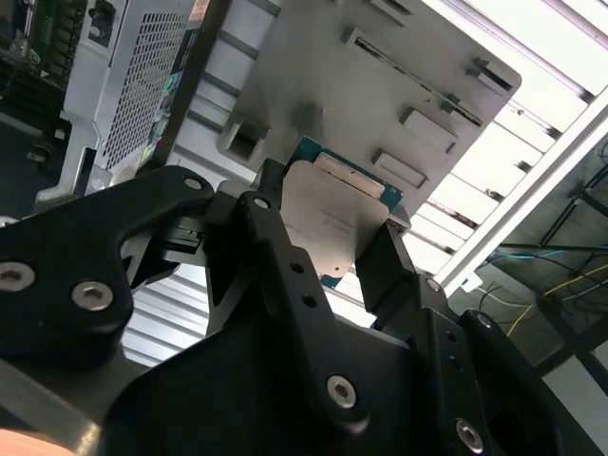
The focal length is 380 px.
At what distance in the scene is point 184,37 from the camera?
0.947 feet

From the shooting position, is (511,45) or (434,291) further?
(511,45)

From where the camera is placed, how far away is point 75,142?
0.732 ft

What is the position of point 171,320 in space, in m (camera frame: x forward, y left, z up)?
(0.501, 0.175, -0.128)

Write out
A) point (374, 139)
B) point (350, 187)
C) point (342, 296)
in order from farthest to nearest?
point (342, 296) > point (374, 139) > point (350, 187)

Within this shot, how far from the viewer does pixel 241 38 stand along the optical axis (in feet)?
1.092

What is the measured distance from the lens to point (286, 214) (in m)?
0.146

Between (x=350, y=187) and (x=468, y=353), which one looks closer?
(x=468, y=353)

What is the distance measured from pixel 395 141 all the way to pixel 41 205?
0.297 meters

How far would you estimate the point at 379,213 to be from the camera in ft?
0.482

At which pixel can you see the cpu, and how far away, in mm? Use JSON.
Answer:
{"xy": [334, 212], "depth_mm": 146}

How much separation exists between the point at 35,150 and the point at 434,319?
14.73 inches

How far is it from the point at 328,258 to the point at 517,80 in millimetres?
277

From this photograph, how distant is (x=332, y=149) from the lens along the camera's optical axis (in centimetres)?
37.4

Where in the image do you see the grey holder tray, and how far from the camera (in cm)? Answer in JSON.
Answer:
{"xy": [380, 85], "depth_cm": 34.3}

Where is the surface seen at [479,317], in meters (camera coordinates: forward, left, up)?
(0.113, -0.054, -0.028)

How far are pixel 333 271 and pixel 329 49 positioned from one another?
24.4 cm

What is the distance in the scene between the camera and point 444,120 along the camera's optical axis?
356 millimetres

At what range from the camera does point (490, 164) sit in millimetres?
384
